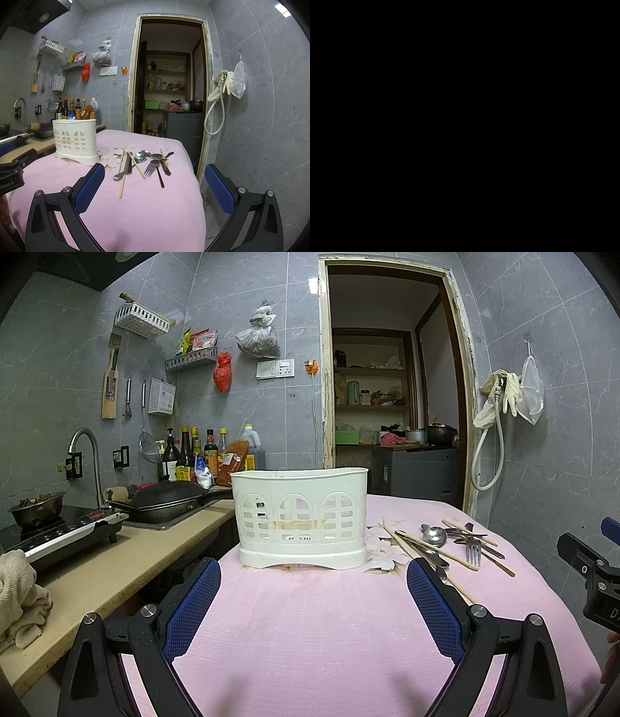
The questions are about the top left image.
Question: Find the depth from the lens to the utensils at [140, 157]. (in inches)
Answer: about 14.5 inches

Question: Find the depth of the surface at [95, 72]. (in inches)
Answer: about 38.0 inches

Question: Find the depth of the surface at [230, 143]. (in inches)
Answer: about 31.1 inches

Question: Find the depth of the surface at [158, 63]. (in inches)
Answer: about 85.5 inches

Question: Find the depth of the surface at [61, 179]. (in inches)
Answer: about 8.0 inches

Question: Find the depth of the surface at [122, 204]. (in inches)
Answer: about 7.1 inches

